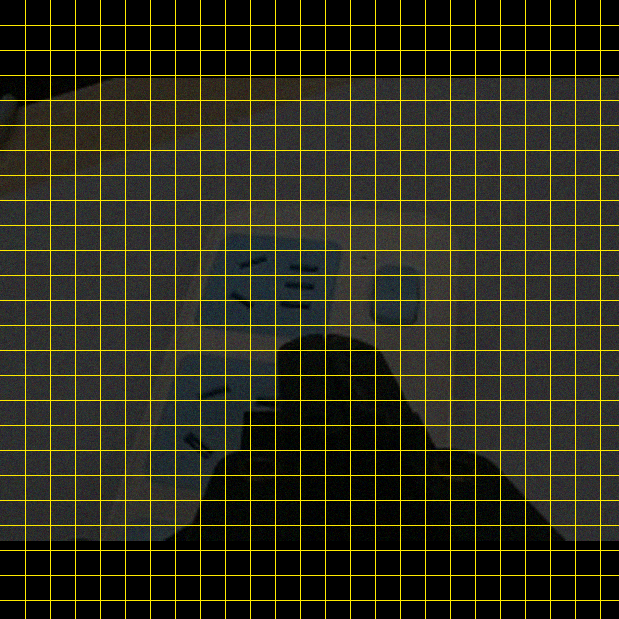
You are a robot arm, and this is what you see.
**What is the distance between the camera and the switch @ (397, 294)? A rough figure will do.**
About 6 inches from the camera.

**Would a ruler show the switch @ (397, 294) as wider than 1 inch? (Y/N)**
N

